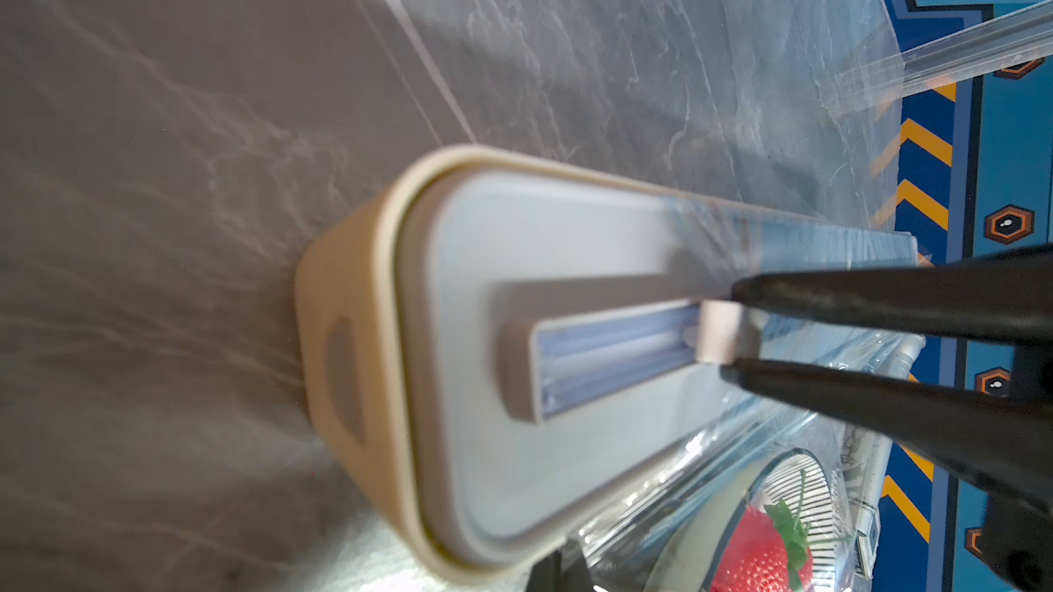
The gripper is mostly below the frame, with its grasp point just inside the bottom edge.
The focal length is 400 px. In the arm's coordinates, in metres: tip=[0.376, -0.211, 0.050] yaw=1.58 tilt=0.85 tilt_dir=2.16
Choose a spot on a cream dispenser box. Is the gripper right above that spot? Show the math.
Cream dispenser box: at (498, 242)
Where the gripper would land: (482, 510)
Gap right in the image ≈ -0.031 m, ignoring height (the point only appears right of the landing spot because of the viewpoint)
Gap up in the image ≈ 0.064 m
Image right, in the arm's axes = (cos(yaw), sin(yaw)) = (cos(1.58), sin(1.58)) = (-0.009, 1.000)
Image up, in the arm's axes = (-sin(yaw), cos(yaw)) = (-1.000, -0.009)
Move = gap right · image right + gap up · image up = -0.031 · (-0.009, 1.000) + 0.064 · (-1.000, -0.009) = (-0.064, -0.032) m
New position = tip + move = (0.376, -0.211) + (-0.064, -0.032) = (0.312, -0.243) m
Length of the move = √((-0.064)² + (-0.032)²) = 0.072 m
Lined up (within 0.02 m)? 0.072 ≥ 0.02, so no
